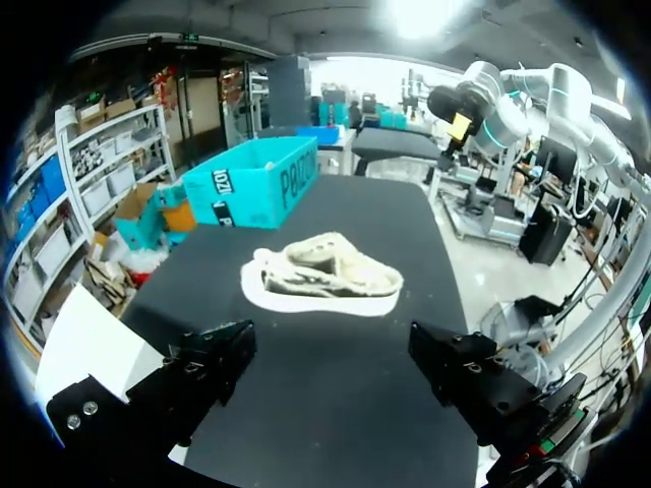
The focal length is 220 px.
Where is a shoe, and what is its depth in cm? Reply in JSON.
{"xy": [319, 273], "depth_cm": 27.1}
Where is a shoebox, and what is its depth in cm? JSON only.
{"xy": [247, 187], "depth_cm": 45.1}
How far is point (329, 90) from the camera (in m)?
1.542
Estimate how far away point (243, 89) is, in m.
2.736
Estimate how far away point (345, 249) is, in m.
0.336
